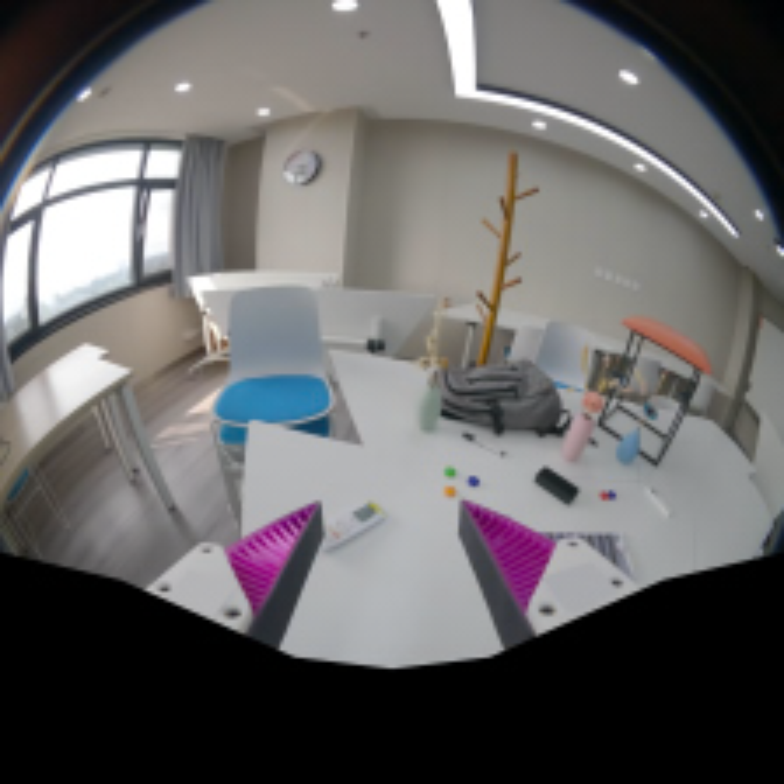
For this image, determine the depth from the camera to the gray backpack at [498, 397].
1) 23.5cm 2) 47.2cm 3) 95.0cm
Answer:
3) 95.0cm
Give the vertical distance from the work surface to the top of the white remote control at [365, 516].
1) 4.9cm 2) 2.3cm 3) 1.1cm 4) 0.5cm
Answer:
2) 2.3cm
